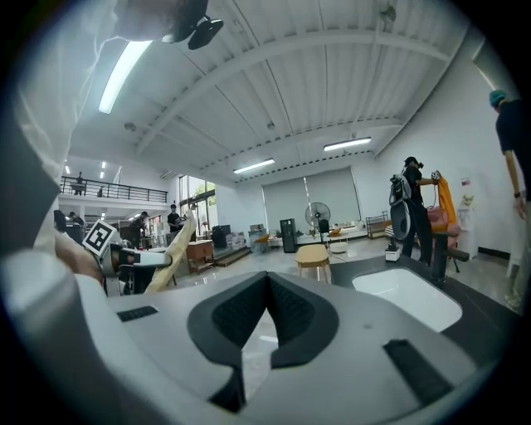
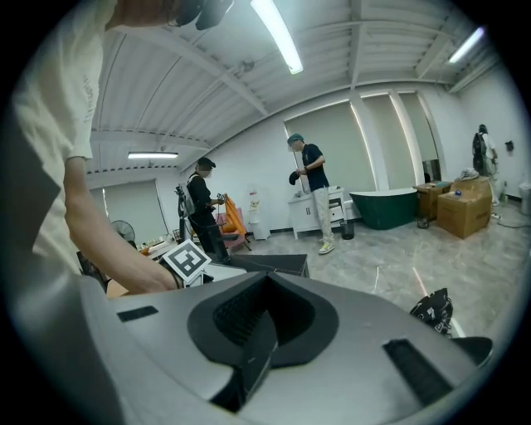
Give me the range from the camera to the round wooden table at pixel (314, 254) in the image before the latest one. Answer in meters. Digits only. 1.96
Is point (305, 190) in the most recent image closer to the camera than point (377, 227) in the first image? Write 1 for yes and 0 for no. 1
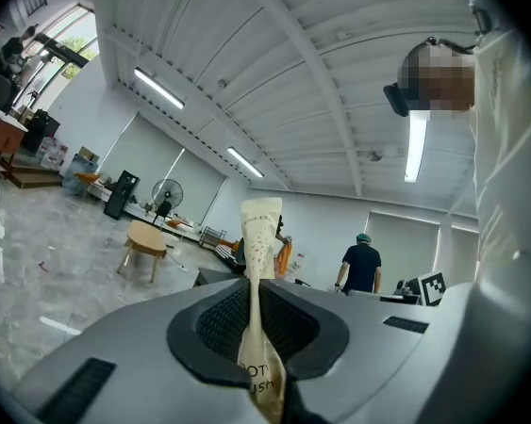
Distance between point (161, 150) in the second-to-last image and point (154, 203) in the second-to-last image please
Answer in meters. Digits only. 1.97
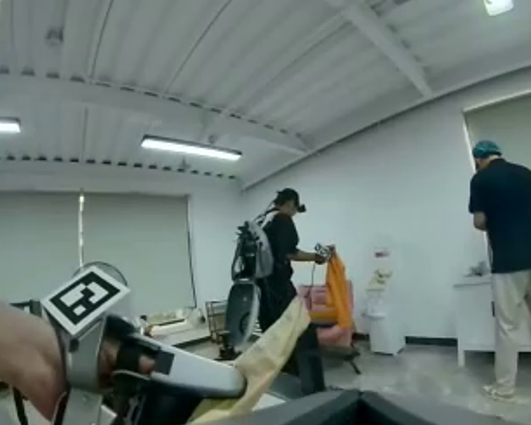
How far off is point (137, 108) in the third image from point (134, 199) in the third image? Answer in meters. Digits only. 2.67
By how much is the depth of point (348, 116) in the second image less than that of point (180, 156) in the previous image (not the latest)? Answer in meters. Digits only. 1.86
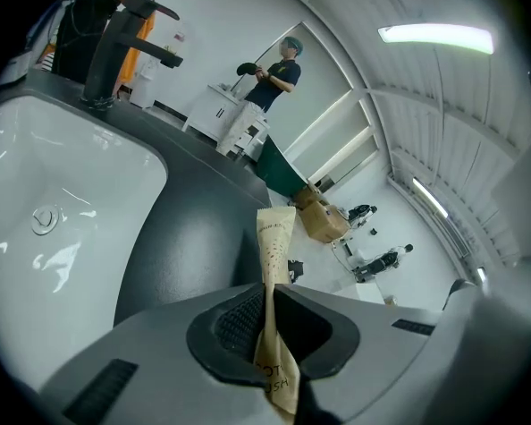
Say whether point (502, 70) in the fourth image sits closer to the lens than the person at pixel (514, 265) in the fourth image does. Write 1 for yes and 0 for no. 0
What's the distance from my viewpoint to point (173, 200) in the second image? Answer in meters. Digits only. 4.10
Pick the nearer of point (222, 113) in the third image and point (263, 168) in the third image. point (222, 113) in the third image
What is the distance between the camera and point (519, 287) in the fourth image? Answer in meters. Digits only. 0.98
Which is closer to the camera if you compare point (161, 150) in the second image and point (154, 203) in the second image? point (161, 150) in the second image
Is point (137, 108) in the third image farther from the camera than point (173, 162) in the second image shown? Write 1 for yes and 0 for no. 0
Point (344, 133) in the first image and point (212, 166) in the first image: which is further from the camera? point (212, 166) in the first image
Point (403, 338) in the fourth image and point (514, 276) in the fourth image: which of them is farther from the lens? point (403, 338) in the fourth image
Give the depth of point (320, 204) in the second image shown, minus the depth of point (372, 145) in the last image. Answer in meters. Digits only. -1.10
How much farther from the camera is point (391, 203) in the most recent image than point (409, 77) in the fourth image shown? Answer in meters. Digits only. 0.89
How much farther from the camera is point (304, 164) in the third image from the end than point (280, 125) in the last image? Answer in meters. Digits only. 0.75
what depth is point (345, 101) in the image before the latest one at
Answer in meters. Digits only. 3.13
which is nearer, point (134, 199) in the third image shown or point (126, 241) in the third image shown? point (126, 241) in the third image shown
